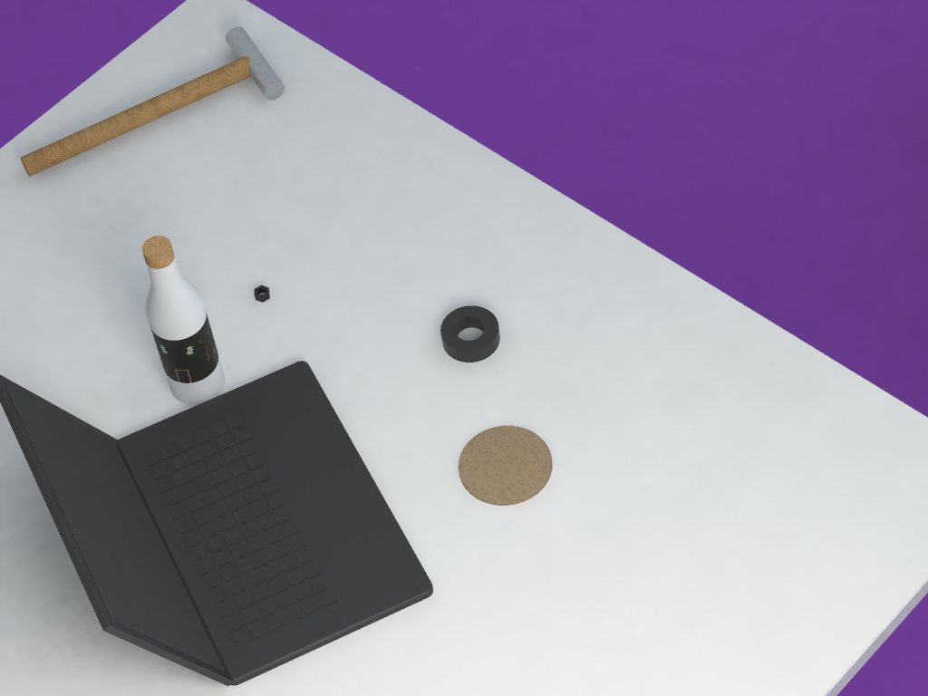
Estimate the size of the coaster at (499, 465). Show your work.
Physical size ≈ 9.6 cm
Opposite edges: (459, 465), (551, 465)
Apparent size = 551 - 459 = 92 px
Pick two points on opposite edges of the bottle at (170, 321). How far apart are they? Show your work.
Physical size ≈ 6.0 cm
Opposite edges: (150, 327), (206, 311)
Apparent size = √((206 - 150)² + (327 - 311)²) = 58 px
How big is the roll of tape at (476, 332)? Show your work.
Physical size ≈ 6.2 cm
Opposite edges: (441, 338), (499, 329)
Apparent size = √((499 - 441)² + (338 - 329)²) = 59 px
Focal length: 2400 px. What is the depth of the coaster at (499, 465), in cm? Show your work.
Distance = focal length · physical size / apparent size = 2400 · 9.6 / 92 = 250.4 cm
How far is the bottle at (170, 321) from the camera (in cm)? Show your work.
Distance = focal length · physical size / apparent size = 2400 · 6.0 / 58 = 248.3 cm
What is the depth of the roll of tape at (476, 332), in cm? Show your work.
Distance = focal length · physical size / apparent size = 2400 · 6.2 / 59 = 252.2 cm
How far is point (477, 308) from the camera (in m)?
2.598
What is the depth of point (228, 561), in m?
2.438
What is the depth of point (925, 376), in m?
3.540
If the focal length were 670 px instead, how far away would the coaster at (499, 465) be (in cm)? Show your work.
Distance = focal length · physical size / apparent size = 670 · 9.6 / 92 = 69.9 cm
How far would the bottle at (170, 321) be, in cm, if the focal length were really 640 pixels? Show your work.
Distance = focal length · physical size / apparent size = 640 · 6.0 / 58 = 66.2 cm
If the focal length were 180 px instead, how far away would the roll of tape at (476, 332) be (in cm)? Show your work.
Distance = focal length · physical size / apparent size = 180 · 6.2 / 59 = 18.9 cm
